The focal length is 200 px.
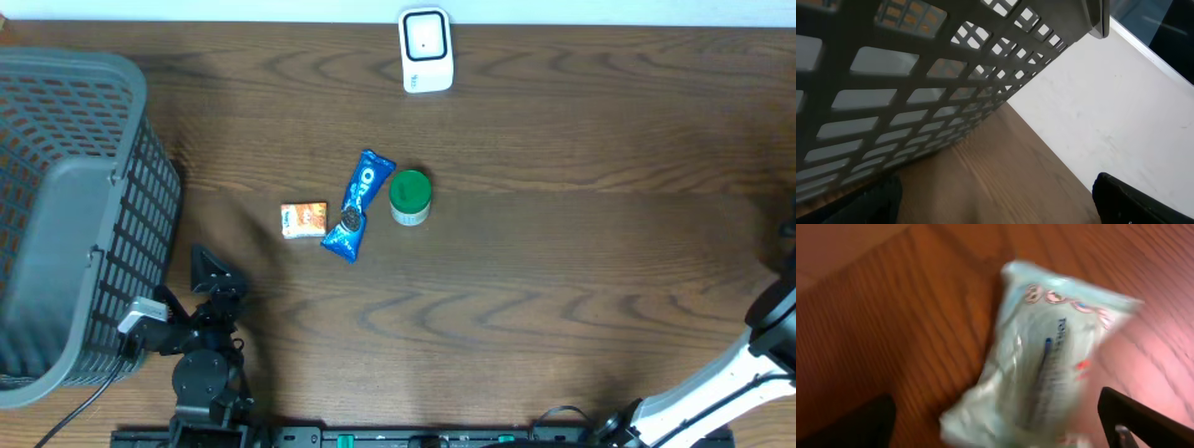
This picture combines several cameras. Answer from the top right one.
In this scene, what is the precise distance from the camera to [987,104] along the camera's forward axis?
0.755 feet

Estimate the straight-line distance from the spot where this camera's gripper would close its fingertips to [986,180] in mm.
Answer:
269

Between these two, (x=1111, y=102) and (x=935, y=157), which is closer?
(x=935, y=157)

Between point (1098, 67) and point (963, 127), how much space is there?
44.5cm

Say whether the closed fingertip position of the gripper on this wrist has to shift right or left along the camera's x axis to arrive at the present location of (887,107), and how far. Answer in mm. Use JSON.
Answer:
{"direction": "left", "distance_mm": 57}

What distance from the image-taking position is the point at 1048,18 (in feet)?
0.441

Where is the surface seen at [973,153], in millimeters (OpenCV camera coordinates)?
(-42, 76, 378)

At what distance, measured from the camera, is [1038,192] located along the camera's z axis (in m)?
0.422

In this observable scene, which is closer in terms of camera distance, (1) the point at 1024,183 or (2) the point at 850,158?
(2) the point at 850,158

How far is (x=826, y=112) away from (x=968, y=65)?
0.073 metres

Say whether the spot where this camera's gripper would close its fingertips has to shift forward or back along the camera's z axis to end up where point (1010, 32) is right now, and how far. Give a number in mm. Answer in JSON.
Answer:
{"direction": "forward", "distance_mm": 25}

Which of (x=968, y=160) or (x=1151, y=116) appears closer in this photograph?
(x=968, y=160)

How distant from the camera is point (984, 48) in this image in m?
0.118

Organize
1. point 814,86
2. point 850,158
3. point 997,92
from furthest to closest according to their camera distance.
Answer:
point 997,92 → point 850,158 → point 814,86

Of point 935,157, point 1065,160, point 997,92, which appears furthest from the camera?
point 1065,160

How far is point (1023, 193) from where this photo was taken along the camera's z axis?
389mm

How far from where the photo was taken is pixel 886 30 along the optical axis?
0.068 meters

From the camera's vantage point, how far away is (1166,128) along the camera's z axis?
1.623 ft

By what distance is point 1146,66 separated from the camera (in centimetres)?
49.3

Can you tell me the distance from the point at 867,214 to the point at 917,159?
0.224 m

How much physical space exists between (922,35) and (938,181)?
0.250 meters

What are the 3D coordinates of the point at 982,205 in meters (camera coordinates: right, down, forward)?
(-0.020, 0.142, 0.309)

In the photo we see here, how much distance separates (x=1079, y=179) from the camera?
60.2cm

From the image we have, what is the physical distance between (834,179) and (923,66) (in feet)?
0.420

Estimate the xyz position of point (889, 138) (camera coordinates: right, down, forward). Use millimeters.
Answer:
(-78, 19, 147)

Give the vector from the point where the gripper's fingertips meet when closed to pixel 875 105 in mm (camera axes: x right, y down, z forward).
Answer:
(-60, -37, 6)

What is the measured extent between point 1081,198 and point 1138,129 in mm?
233
